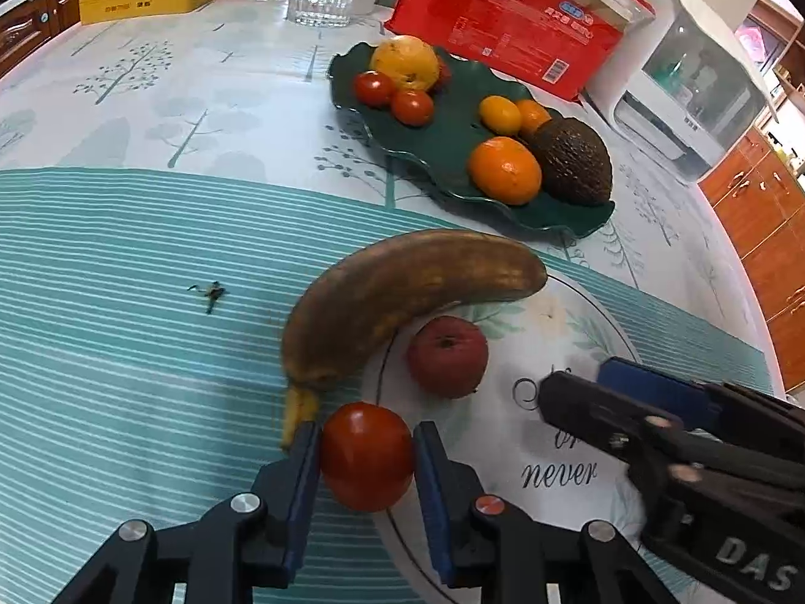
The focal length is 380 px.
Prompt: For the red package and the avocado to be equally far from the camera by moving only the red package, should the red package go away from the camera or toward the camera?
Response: toward the camera

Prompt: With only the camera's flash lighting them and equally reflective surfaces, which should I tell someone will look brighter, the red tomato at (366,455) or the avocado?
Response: the red tomato

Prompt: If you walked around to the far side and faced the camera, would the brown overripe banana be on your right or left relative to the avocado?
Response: right

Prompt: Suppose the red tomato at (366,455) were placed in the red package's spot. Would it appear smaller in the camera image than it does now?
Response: yes

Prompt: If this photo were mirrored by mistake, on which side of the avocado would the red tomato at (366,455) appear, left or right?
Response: right

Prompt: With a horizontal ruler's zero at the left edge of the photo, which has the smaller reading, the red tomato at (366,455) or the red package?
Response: the red tomato

